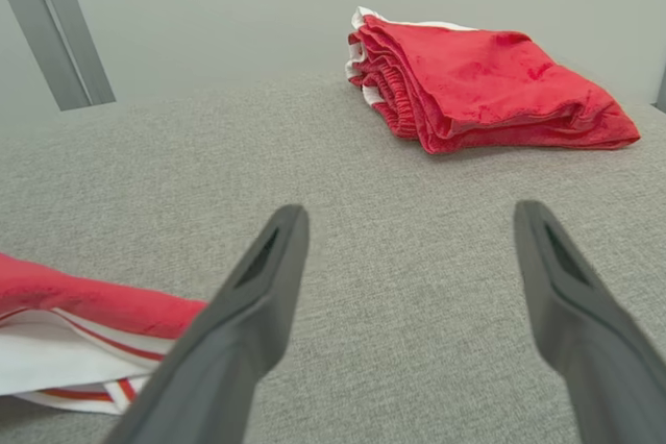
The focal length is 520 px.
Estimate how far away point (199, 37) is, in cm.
70.5
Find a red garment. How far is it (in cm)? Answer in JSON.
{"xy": [468, 89], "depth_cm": 32.8}
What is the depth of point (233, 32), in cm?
71.4
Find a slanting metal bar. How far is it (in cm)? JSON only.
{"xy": [93, 73], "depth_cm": 69.8}
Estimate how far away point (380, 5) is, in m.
0.75
